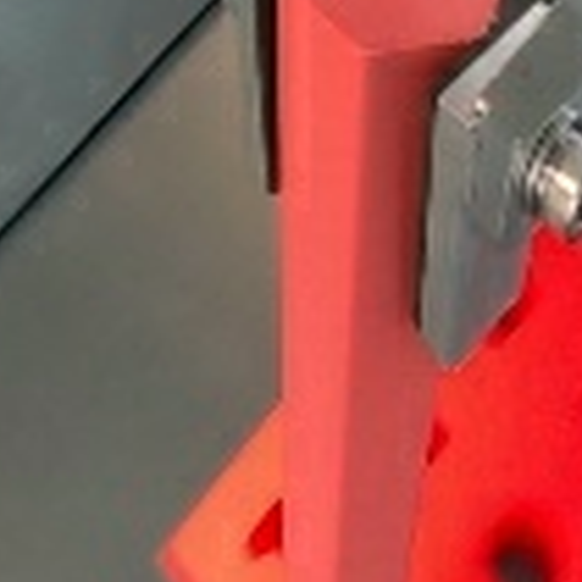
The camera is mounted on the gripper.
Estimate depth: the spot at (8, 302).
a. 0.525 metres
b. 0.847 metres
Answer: a
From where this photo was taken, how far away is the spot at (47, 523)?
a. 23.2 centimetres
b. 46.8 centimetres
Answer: b
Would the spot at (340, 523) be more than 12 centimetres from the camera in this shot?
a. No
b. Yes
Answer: b
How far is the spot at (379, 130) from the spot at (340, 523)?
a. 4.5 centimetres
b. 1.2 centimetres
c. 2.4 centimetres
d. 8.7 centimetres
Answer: d
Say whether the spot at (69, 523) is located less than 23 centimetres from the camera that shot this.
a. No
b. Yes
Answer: a
